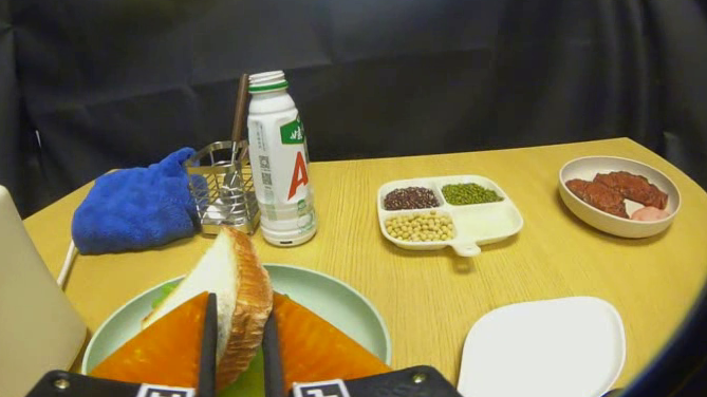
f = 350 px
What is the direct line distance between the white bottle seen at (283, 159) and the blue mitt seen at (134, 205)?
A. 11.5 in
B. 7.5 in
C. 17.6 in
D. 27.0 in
B
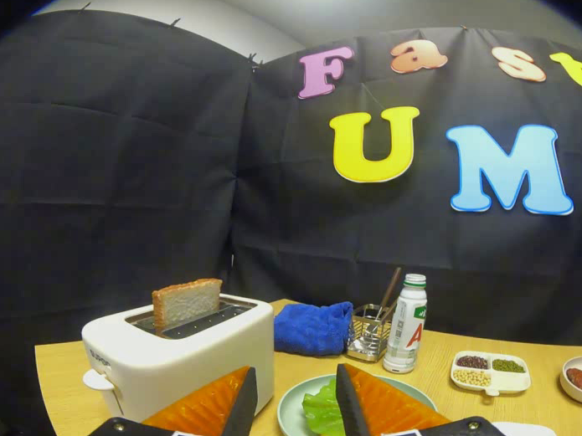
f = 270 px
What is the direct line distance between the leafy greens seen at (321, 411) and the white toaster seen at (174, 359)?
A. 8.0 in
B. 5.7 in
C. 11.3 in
A
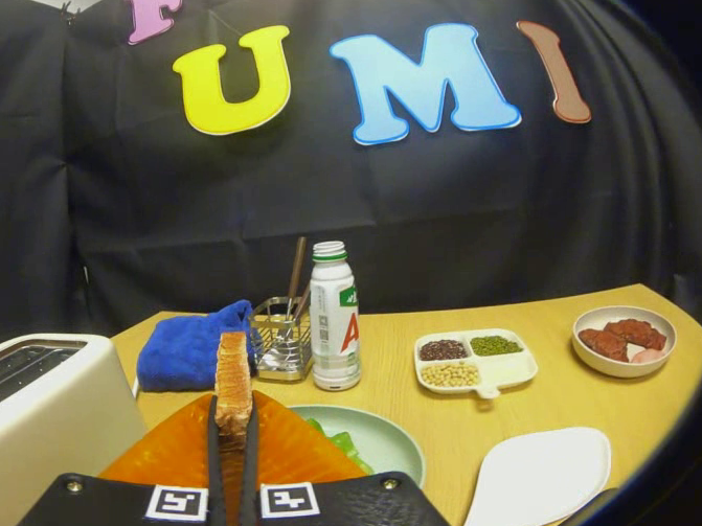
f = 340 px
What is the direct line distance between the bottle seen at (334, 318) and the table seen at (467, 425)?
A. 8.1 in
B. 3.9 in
A
